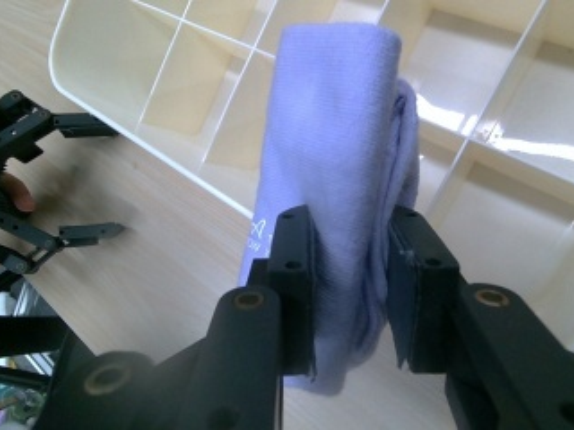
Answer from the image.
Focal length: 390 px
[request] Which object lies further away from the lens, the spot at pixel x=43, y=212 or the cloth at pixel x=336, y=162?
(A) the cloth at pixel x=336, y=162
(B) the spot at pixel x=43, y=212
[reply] B
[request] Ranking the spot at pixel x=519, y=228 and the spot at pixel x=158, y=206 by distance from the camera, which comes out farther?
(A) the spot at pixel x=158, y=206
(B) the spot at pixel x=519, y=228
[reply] A
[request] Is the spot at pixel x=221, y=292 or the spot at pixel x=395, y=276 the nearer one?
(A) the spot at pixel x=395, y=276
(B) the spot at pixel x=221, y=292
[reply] A
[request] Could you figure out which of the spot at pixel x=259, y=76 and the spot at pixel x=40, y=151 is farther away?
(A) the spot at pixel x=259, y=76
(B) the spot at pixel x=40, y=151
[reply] B
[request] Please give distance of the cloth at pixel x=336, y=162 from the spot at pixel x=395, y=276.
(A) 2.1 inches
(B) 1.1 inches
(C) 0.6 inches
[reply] B
